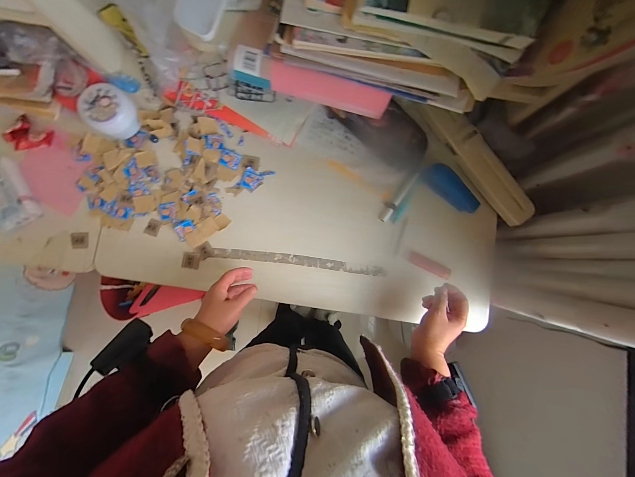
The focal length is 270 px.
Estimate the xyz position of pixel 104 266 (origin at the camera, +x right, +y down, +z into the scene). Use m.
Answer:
(-0.421, 0.055, 0.531)

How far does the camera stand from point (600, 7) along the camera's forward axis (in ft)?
1.003

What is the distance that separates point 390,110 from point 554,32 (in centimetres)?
24.7

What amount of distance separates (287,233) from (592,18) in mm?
518

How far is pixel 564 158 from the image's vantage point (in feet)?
1.723

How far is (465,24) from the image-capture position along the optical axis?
1.104 ft

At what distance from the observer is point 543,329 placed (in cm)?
61.3

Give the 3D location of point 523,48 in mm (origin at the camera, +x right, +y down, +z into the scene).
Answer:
(273, -253, 357)

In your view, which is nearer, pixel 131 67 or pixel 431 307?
pixel 431 307

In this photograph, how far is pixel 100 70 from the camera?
52.6 centimetres

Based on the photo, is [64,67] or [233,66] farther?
[64,67]

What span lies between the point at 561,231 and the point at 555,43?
31.8 centimetres

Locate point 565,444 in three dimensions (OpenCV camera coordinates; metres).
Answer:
(0.570, 0.472, 0.616)

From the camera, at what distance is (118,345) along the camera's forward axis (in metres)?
0.342

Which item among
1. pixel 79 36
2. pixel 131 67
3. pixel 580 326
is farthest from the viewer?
pixel 131 67

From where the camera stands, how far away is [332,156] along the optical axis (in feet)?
1.840

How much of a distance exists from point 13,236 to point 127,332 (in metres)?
0.398

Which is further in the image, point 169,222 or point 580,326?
point 169,222

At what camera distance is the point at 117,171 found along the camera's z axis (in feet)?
1.775

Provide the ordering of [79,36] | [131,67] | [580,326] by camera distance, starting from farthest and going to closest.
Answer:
[131,67], [79,36], [580,326]

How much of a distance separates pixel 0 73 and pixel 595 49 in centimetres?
95.0

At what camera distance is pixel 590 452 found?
1.846ft

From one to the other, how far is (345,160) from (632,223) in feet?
1.467
